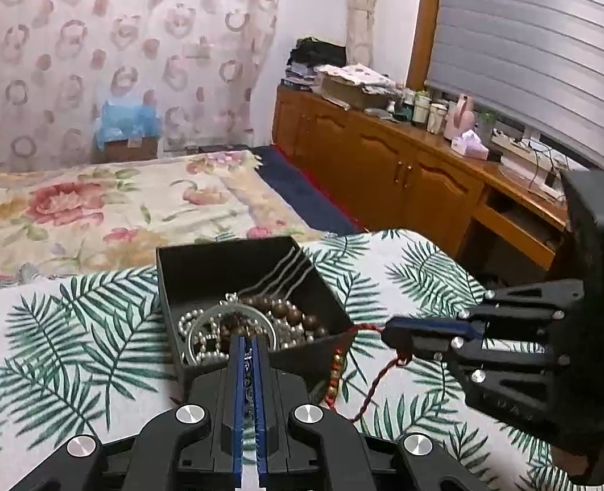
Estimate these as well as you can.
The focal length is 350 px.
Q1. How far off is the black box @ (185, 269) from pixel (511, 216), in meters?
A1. 1.282 m.

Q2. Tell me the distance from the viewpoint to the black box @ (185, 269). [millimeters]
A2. 294 mm.

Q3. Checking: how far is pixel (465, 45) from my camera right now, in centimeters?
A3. 152.9 cm.

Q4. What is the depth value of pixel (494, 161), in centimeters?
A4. 146.1 cm.

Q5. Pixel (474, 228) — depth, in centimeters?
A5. 131.6 cm.

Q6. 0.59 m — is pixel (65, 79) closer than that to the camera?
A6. Nope.

